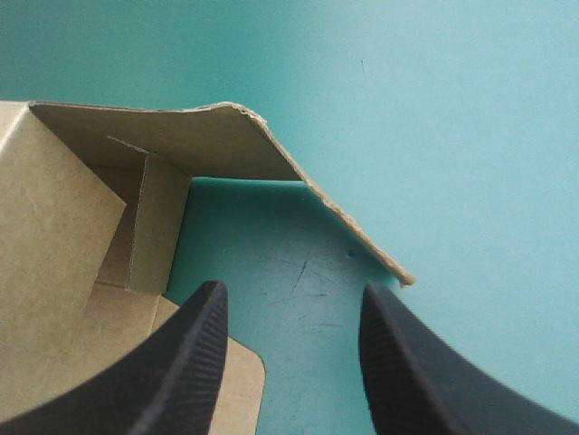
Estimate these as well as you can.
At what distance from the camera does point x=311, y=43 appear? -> 41.1 cm.
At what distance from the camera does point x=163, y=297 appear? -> 36.1 cm.
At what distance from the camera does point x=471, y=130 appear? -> 36.6 cm.
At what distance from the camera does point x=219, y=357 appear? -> 11.0 cm.
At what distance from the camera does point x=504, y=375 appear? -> 31.3 cm.
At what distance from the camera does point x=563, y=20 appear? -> 38.3 cm.
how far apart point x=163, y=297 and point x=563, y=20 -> 40.7 cm.
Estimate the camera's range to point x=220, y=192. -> 38.3 cm.
